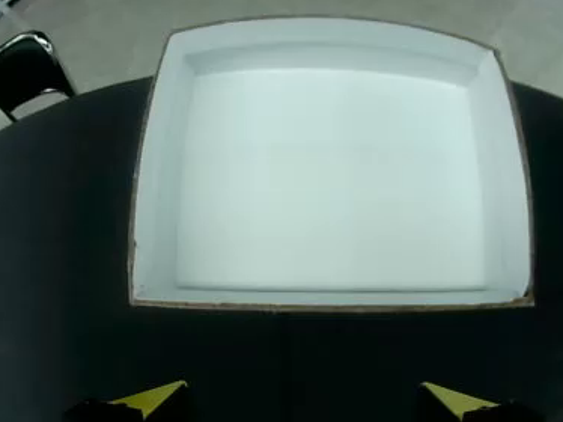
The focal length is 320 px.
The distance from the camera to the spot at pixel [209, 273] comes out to 35 cm.
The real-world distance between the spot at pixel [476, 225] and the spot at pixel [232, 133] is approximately 32 cm.
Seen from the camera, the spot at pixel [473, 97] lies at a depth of 35 cm.
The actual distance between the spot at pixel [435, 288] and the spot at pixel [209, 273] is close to 26 cm.
